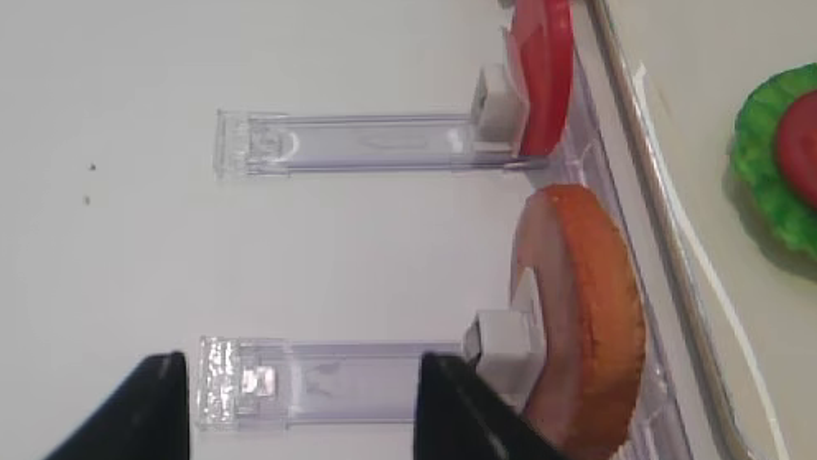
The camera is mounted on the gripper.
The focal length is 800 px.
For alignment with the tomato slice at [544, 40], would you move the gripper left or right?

For alignment with the tomato slice at [544, 40], the direction of travel is right.

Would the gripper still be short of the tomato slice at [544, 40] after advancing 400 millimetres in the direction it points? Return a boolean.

false

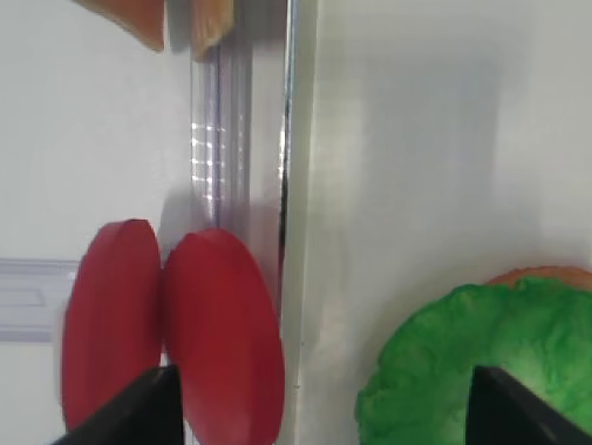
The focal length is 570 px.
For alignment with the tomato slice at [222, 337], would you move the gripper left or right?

For alignment with the tomato slice at [222, 337], the direction of travel is left.

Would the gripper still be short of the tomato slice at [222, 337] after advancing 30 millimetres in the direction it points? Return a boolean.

true

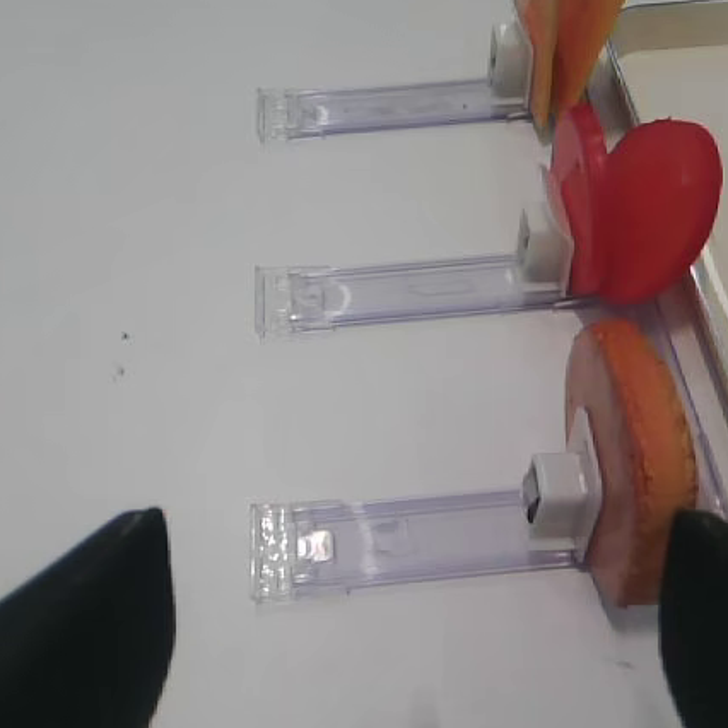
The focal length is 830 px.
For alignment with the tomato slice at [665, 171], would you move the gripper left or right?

For alignment with the tomato slice at [665, 171], the direction of travel is right.

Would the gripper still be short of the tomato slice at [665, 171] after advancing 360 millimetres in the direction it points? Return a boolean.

false

